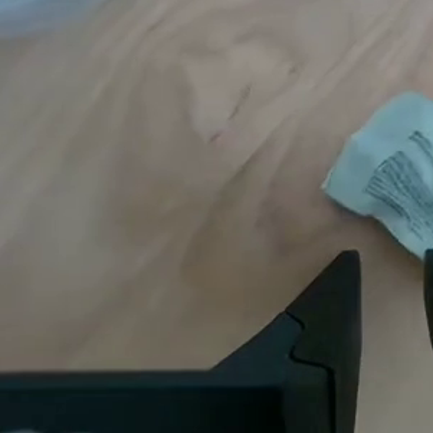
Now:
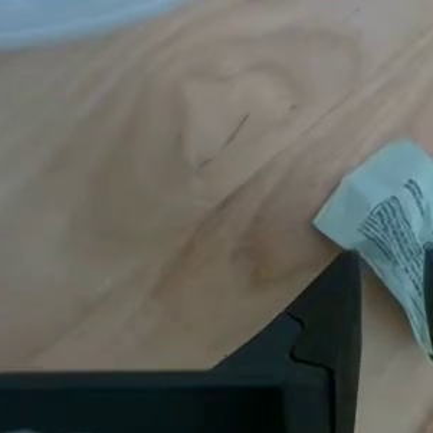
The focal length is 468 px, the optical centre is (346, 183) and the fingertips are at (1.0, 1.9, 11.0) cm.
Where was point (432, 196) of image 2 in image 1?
out of view
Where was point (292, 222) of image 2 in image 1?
[306, 185]
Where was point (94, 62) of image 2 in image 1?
[90, 52]
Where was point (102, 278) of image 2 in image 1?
[132, 260]
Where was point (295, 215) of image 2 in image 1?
[308, 178]
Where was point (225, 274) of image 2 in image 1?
[250, 243]
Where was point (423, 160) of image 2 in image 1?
[429, 109]
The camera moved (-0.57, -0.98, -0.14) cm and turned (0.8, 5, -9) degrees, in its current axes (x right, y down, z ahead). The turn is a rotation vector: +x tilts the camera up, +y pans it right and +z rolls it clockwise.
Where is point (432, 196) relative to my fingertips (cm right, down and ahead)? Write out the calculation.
Match in image 1: out of view, so can't triangulate
Estimated depth ≈ 12.1 cm
Right of the camera = (x − centre x) × depth ÷ focal length = (432 − 346) × 12.1 ÷ 468 = 2.2 cm
Down from the camera = (y − centre y) × depth ÷ focal length = (196 − 183) × 12.1 ÷ 468 = 0.3 cm
From the fingertips = (right, down, depth) − fingertips = (2.2, 0.3, 12.1) − (1.0, 1.9, 11.0) = (1.2, -1.6, 1.1) cm
Between the fingers? no
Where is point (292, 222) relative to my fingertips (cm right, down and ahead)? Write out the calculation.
Match in image 1: (306, 185)
Lens distortion: small
Without the rotation = (306, 185) rotated by (-0.8, -5, 9) degrees = (264, 182)
Parallax in y = 182 − 222 = -40 px
Pixels from centre = 182 − 183 = -1 px
Depth = (focal length × move down − pixels from centre × move ahead) ÷ parallax = (468 × (-0.98) − (-1) × (-0.14)) ÷ (-40) = (-458.64 − 0.14) ÷ (-40) = -458.78 ÷ (-40) = 11.5 cm
Right of the camera = (x − centre x) × depth ÷ focal length = (292 − 346) × 11.5 ÷ 468 = -1.3 cm
Down from the camera = (y − centre y) × depth ÷ focal length = (222 − 183) × 11.5 ÷ 468 = 1.0 cm
From the fingertips = (right, down, depth) − fingertips = (-1.3, 1.0, 11.5) − (1.0, 1.9, 11.0) = (-2.3, -0.9, 0.5) cm
Between the fingers? maybe
